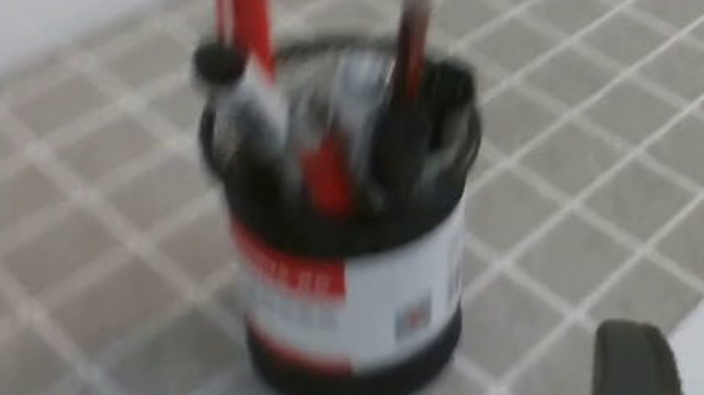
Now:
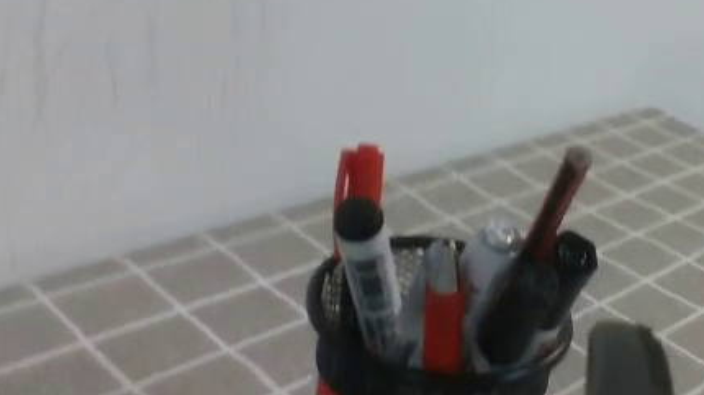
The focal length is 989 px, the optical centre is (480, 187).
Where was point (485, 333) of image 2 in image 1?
[371, 169]
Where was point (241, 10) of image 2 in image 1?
out of view
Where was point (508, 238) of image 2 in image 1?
[373, 80]
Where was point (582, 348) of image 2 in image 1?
[545, 96]
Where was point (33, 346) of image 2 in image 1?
out of view
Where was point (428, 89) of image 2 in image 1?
out of view
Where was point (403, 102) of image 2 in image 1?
out of view
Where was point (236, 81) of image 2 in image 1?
out of view
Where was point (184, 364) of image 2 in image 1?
[136, 160]
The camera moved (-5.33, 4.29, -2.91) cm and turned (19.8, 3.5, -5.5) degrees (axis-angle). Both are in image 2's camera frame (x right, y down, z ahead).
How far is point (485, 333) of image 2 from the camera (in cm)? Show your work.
Match in image 1: (371, 169)
Lens distortion: small
With the camera's turn undone = (371, 169) rotated by (-19.8, -3.5, 5.5) degrees = (286, 509)
Parallax in x = 286 - 485 = -199 px
Pixels from centre = 286 - 480 = -194 px
Depth = (focal length * move right - pixels from centre * move ahead) / parallax = (989 * (-5.33) - (-194) * (-2.91)) / (-199) = (-5271.37 - 564.54) / (-199) = -5835.91 / (-199) = 29.3 cm
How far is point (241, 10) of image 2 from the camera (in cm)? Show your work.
Match in image 1: out of view, so can't triangulate
Estimated depth ~ 52.4 cm
